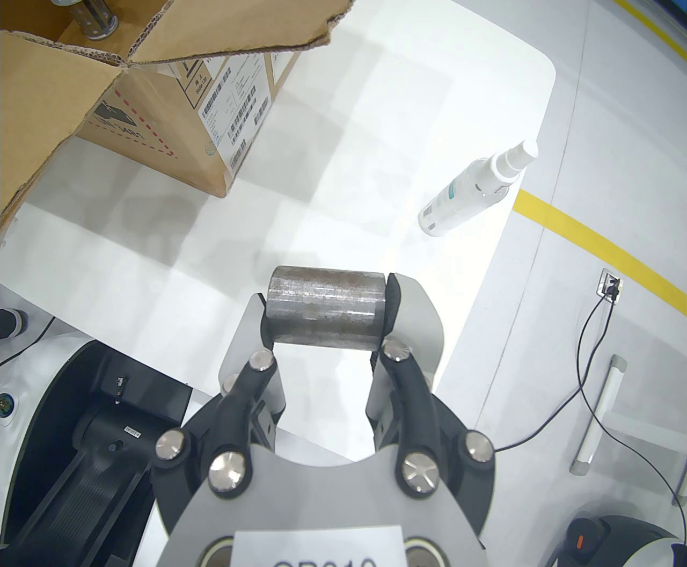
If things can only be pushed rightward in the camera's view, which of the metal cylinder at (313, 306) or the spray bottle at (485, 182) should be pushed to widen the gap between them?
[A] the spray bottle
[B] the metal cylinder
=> A
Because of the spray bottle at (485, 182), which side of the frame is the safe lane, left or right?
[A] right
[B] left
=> B
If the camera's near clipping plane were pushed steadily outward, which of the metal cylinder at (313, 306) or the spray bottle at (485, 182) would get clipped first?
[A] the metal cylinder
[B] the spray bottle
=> A
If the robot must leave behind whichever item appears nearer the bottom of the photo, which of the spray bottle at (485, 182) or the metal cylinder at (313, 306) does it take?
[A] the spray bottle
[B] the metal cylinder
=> A
